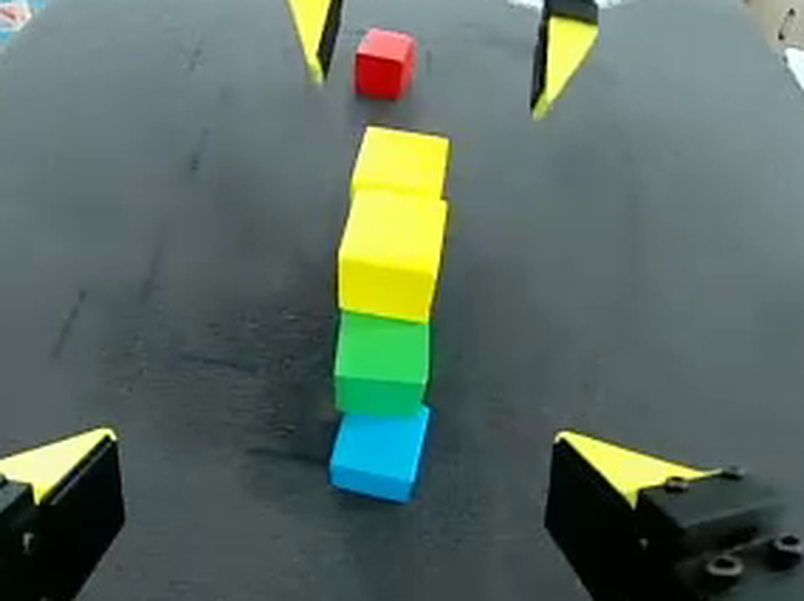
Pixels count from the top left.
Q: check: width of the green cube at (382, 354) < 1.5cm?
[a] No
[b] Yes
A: [a] No
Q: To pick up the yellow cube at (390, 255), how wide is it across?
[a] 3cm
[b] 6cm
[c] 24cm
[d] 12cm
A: [a] 3cm
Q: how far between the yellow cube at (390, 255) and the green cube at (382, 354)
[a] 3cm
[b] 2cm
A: [a] 3cm
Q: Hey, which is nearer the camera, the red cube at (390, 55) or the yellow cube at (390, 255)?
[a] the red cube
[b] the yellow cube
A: [b] the yellow cube
